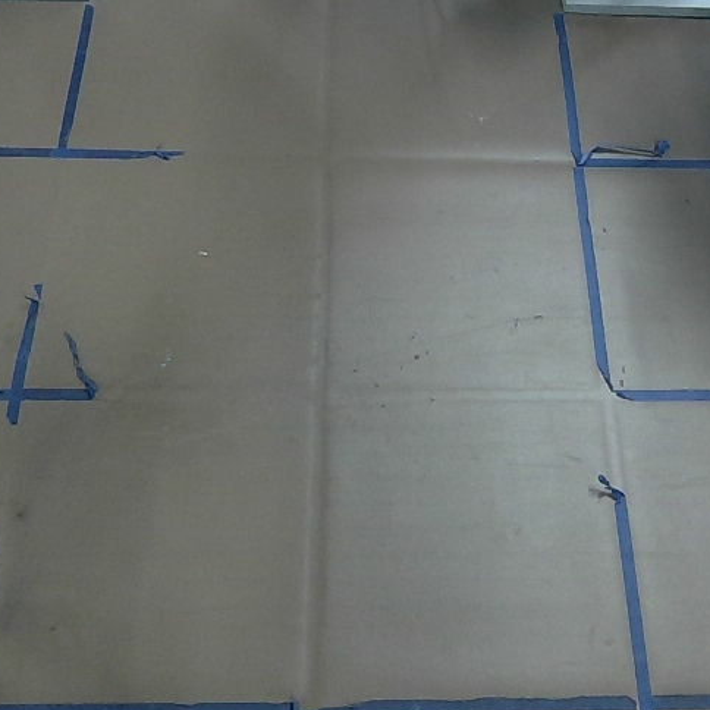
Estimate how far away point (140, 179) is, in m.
0.95
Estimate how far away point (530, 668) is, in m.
0.75
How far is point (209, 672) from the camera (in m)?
0.74
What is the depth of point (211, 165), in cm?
96.4
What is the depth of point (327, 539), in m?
0.80
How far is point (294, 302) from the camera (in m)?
0.90
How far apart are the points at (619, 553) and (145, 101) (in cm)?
60.0
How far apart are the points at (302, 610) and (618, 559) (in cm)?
24.7
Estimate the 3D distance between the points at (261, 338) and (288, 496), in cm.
14.0
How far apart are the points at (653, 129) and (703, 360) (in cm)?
24.2
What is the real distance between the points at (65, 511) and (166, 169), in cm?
32.4
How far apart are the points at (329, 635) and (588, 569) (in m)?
0.21
